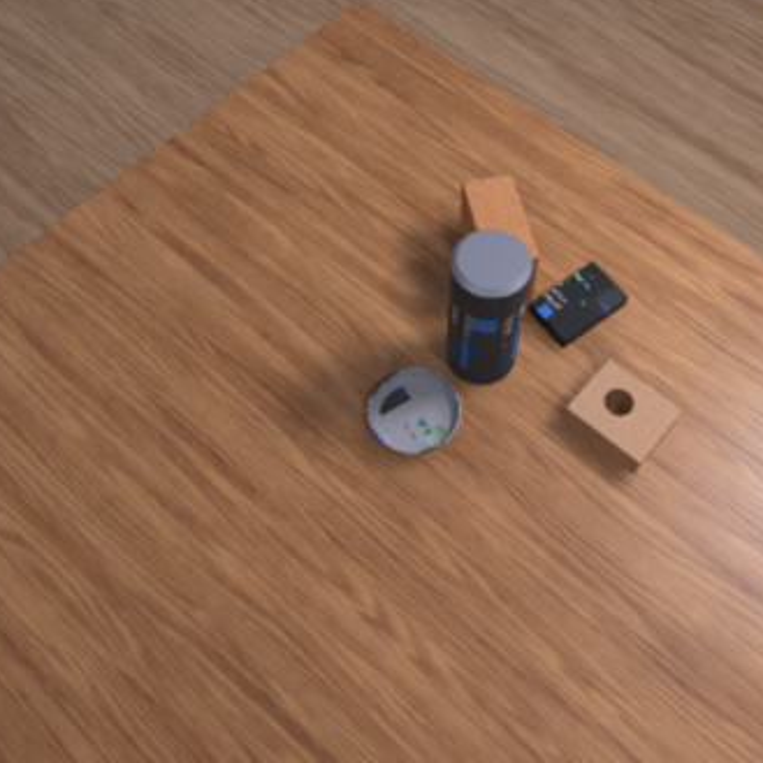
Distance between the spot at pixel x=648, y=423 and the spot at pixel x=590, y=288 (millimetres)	123
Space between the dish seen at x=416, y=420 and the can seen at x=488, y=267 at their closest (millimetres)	11
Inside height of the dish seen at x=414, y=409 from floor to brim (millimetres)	12
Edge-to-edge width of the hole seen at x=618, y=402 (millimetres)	22
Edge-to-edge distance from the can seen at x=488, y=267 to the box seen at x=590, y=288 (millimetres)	28
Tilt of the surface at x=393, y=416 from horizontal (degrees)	1
